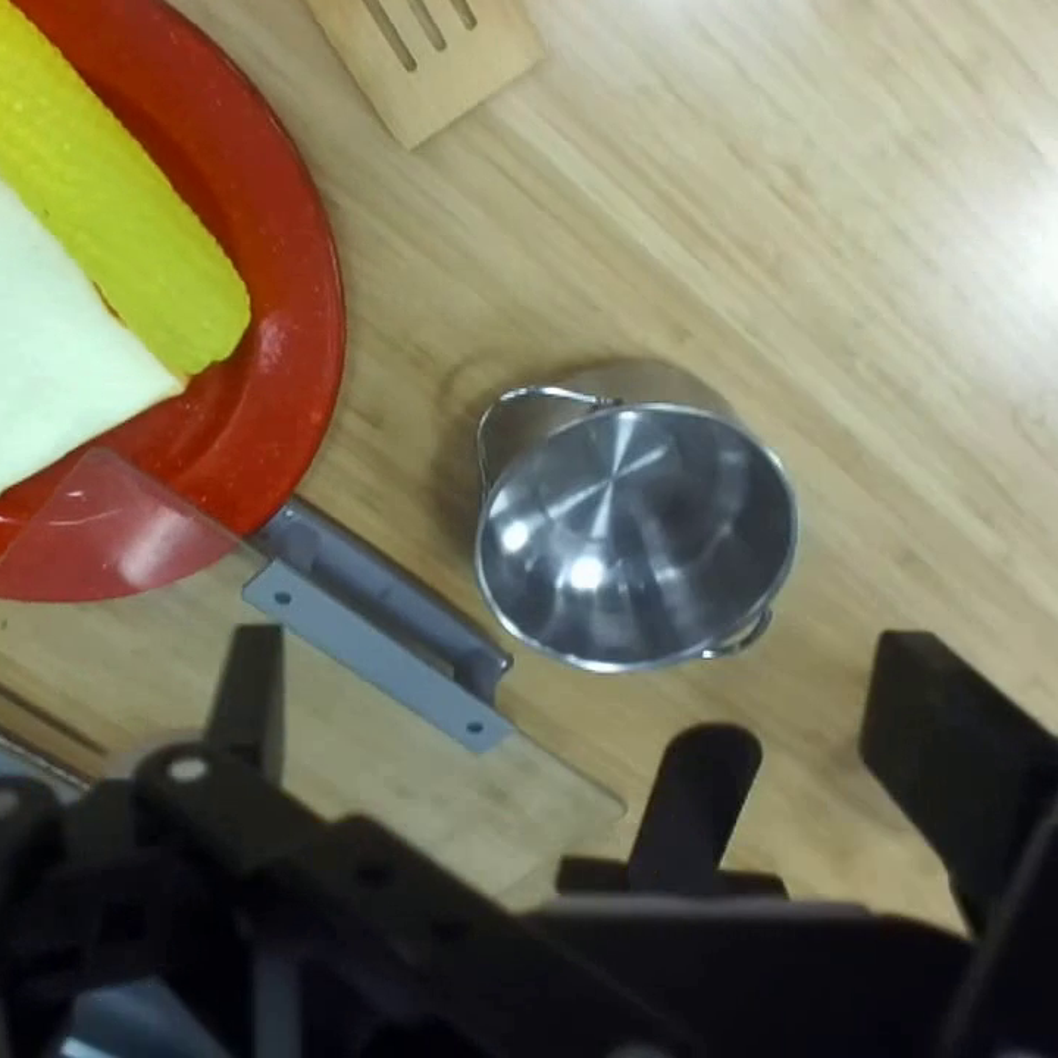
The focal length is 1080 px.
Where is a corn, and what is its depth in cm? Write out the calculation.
Location: (40, 127)
Edge pixels: (28, 208), (123, 128)
Size in pixels = sqrt((123 - 28)^2 + (208 - 128)^2) = 124 px
True size ≈ 3.9 cm
Distance from the camera = focal length * true size / size in pixels = 1080 * 3.9 / 124 = 34.0 cm
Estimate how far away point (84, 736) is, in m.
0.53
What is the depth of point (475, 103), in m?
0.37
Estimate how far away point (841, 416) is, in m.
0.43
